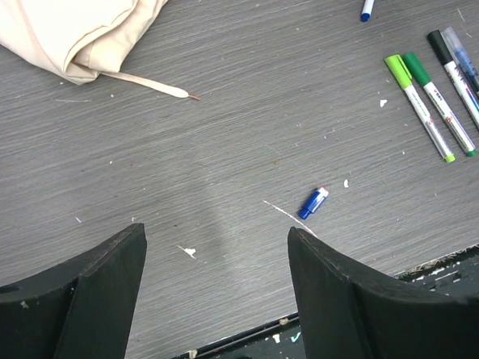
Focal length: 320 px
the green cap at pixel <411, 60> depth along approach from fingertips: 270 millimeters
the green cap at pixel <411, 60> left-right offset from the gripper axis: 223 millimeters to the right
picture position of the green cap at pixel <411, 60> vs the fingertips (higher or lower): higher
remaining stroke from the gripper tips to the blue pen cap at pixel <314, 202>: 128 millimeters
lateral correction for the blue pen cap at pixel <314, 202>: right
